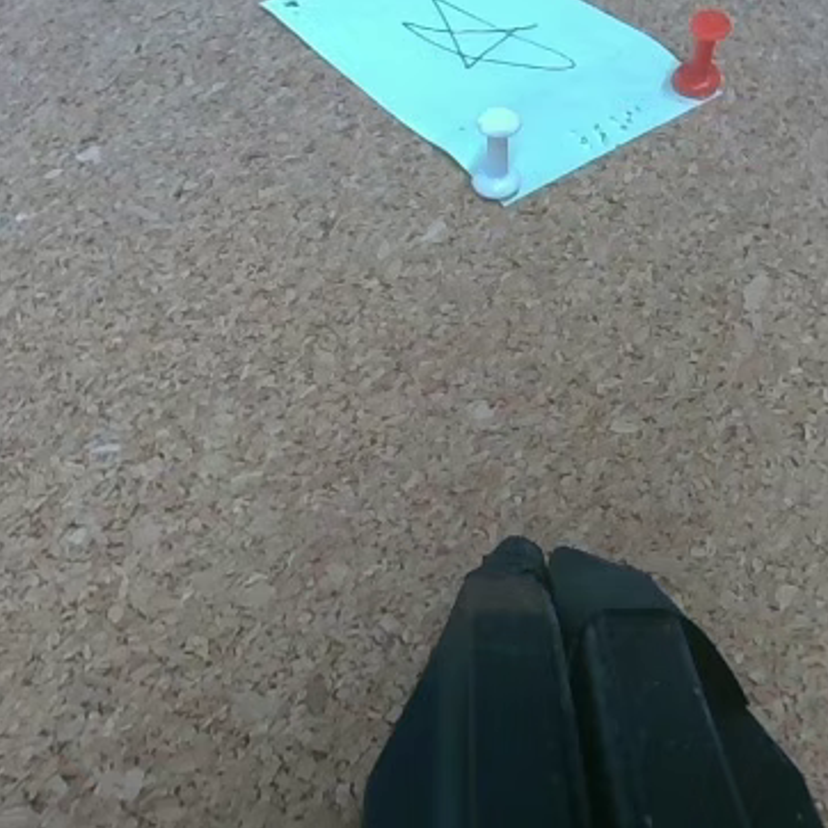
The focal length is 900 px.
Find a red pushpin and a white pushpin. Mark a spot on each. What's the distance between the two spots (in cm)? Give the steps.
Red pushpin: pixel (694, 81), depth: about 16.2 cm
White pushpin: pixel (497, 179), depth: about 14.7 cm
Gap across the image: about 4.3 cm
Depth gap = 16.2 - 14.7 = 1.5 cm
Straight-line distance = sqrt(gap across the image^2 + depth gap^2) = sqrt(4.3^2 + 1.5^2) = 4.6 cm
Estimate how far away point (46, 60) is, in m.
0.168
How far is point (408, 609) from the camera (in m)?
0.108
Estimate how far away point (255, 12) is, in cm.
17.7
